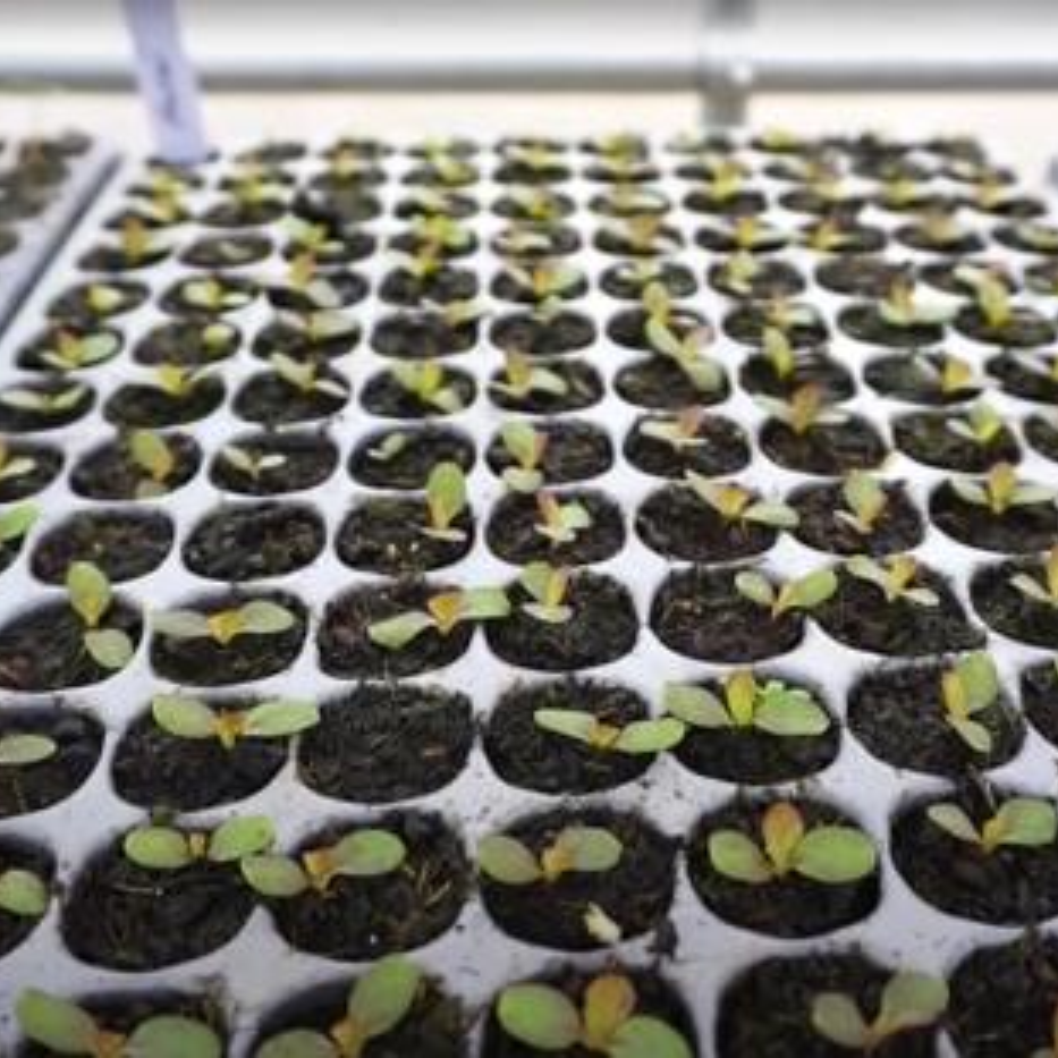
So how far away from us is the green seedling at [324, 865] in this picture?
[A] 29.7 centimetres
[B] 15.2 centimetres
A
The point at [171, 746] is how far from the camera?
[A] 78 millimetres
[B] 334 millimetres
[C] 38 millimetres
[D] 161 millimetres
B
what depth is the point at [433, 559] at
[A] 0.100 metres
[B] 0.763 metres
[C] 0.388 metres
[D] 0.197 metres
C
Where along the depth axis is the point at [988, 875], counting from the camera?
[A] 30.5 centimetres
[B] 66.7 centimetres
A
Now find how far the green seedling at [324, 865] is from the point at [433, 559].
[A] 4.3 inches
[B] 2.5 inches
A
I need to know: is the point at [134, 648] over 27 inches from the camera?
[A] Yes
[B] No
B
